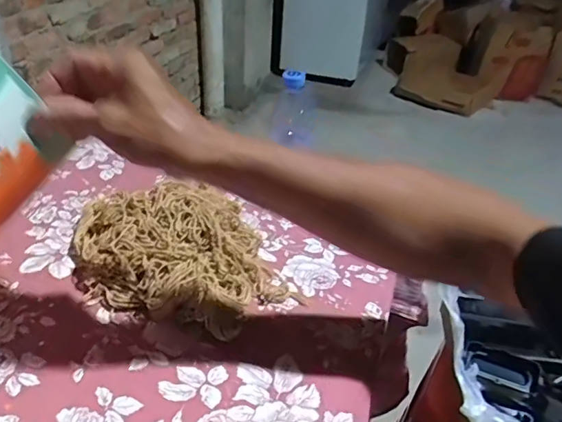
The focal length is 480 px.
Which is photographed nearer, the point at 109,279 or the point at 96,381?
the point at 96,381

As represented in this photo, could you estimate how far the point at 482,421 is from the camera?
648 millimetres

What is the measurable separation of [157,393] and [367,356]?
7.87 inches

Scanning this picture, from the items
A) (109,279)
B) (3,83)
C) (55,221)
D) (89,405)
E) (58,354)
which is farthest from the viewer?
(55,221)

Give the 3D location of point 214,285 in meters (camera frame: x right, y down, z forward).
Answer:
(-0.069, 0.076, 0.496)

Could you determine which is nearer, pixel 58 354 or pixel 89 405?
pixel 89 405

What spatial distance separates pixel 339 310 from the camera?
0.527 m

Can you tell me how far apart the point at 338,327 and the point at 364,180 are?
19.3cm

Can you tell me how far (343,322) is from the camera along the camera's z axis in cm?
51.5

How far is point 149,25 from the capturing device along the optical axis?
6.666ft

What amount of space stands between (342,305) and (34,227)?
0.402 meters

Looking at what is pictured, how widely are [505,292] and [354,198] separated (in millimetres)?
130

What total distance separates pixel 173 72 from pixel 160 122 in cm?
220.9

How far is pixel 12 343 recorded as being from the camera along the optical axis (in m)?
0.463

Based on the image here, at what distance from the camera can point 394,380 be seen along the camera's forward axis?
1085 mm

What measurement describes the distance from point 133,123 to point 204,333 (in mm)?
238

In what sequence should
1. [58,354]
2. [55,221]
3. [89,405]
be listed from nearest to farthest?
[89,405] → [58,354] → [55,221]

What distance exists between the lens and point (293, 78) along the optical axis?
669 mm

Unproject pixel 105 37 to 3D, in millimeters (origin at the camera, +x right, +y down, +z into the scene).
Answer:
(-676, -666, 1818)

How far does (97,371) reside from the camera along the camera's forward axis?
17.39 inches

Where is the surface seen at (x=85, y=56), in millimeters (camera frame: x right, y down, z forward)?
(-141, -111, 340)

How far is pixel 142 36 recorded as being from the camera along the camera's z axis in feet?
6.644
